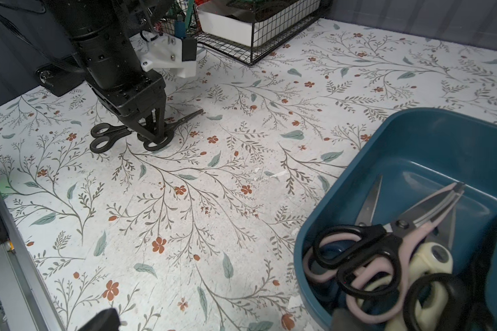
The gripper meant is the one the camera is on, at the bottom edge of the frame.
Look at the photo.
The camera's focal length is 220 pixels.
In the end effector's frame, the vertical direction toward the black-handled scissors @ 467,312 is down.
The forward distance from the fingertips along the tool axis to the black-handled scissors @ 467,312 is 2.2 inches.
